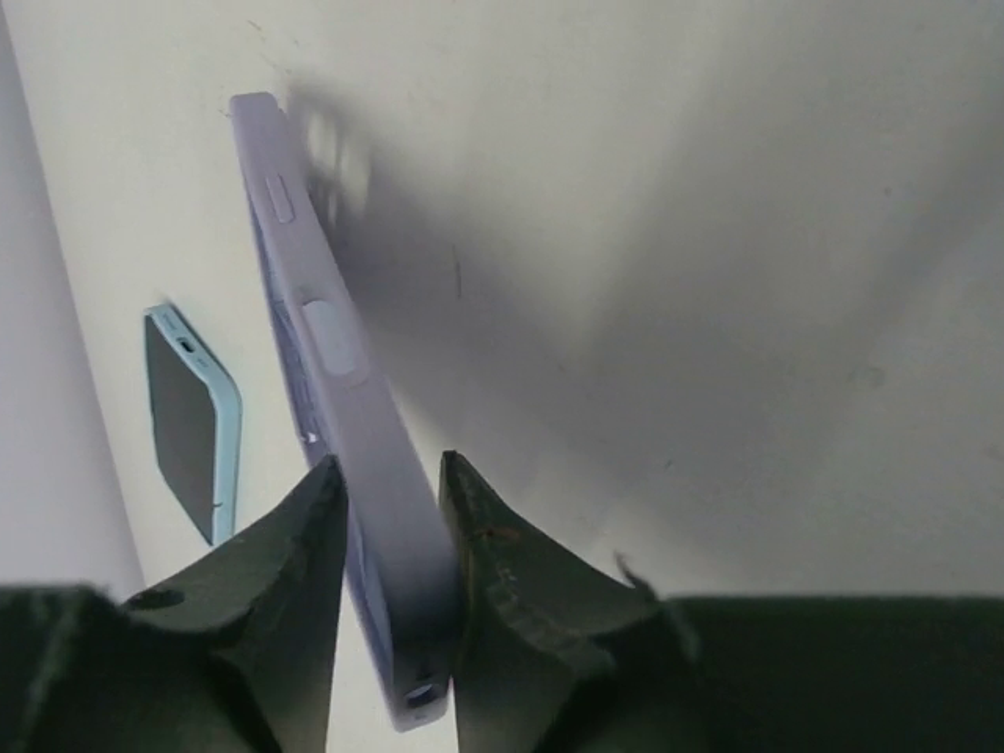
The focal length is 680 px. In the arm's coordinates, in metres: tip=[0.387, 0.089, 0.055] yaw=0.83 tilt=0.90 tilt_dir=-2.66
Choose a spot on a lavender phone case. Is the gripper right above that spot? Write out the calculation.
Lavender phone case: at (350, 424)
Going straight down, the gripper lands at: (508, 401)
Gap right in the image ≈ 0.010 m (measured parallel to the ground, though from here the point appears left of the landing spot)
Gap up in the image ≈ 0.026 m (measured parallel to the ground, though from here the point appears below the landing spot)
Image right, in the arm's axes = (cos(yaw), sin(yaw)) = (cos(0.83), sin(0.83)) = (0.675, 0.738)
Image up, in the arm's axes = (-sin(yaw), cos(yaw)) = (-0.738, 0.675)
Move = gap right * image right + gap up * image up = 0.010 * (0.675, 0.738) + 0.026 * (-0.738, 0.675) = (-0.012, 0.025) m
New position = tip + move = (0.387, 0.089) + (-0.012, 0.025) = (0.375, 0.114) m
Length of the move = sqrt((-0.012)^2 + 0.025^2) = 0.028 m
Lined up (within 0.02 m)? 0.028 >= 0.02, so no
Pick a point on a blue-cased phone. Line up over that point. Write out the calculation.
Blue-cased phone: at (193, 391)
Going straight down, the gripper lands at: (508, 401)
Gap right in the image ≈ -0.180 m
Gap up in the image ≈ -0.088 m
Image right, in the arm's axes = (cos(yaw), sin(yaw)) = (cos(0.83), sin(0.83)) = (0.675, 0.738)
Image up, in the arm's axes = (-sin(yaw), cos(yaw)) = (-0.738, 0.675)
Move = gap right * image right + gap up * image up = -0.180 * (0.675, 0.738) + (-0.088) * (-0.738, 0.675) = (-0.057, -0.192) m
New position = tip + move = (0.387, 0.089) + (-0.057, -0.192) = (0.330, -0.103) m
Length of the move = sqrt((-0.057)^2 + (-0.192)^2) = 0.200 m
Already lined up (within 0.02 m)? 0.200 >= 0.02, so no
